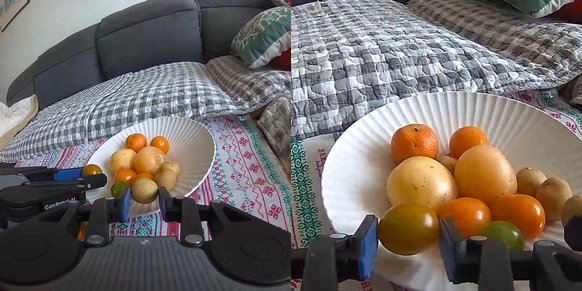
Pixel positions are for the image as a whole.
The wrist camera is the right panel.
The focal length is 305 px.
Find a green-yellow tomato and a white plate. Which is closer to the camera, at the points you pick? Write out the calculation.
Green-yellow tomato: pixel (409, 229), depth ~ 14.3 cm
White plate: pixel (551, 135), depth ~ 25.0 cm
Compare the depths: 14.3 < 25.0
Closer: green-yellow tomato
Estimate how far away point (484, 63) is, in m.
0.347
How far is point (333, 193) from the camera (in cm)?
20.1
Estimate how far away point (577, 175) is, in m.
0.213
